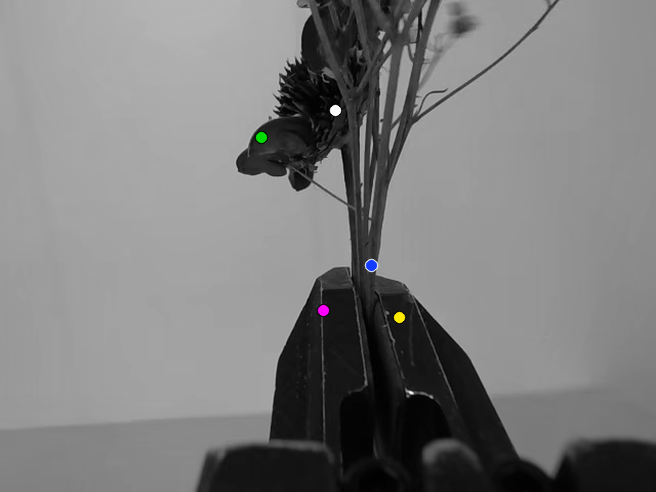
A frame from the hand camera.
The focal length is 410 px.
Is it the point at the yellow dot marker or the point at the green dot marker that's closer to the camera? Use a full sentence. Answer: Of the point at the yellow dot marker and the point at the green dot marker, the shallower in depth is the point at the yellow dot marker.
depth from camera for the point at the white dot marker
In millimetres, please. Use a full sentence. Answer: The camera's distance to the point at the white dot marker comes out to 95mm.
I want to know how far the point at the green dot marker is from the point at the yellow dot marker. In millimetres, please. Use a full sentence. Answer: The estimated distance from the point at the yellow dot marker to the point at the green dot marker is 58mm.
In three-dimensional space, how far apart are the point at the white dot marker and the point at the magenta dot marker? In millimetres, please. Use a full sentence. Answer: The straight-line distance between the point at the white dot marker and the point at the magenta dot marker is 49mm.
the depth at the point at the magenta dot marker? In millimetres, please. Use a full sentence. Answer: Along the camera's viewing axis, the point at the magenta dot marker is 73mm out.
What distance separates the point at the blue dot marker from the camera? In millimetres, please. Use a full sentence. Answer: The point at the blue dot marker sits 82mm from the camera.
